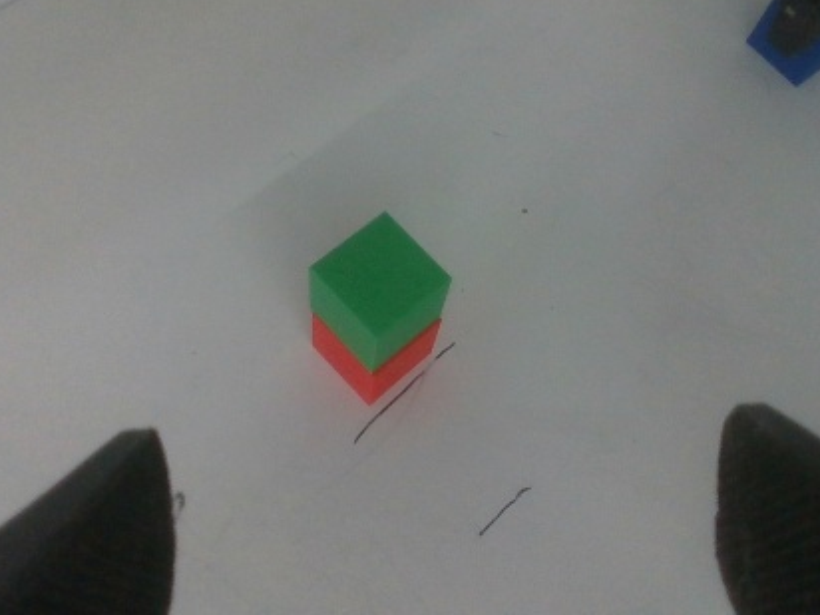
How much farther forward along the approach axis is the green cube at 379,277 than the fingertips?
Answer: ~0.286 metres
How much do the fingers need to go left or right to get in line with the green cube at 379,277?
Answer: 0.023 metres left
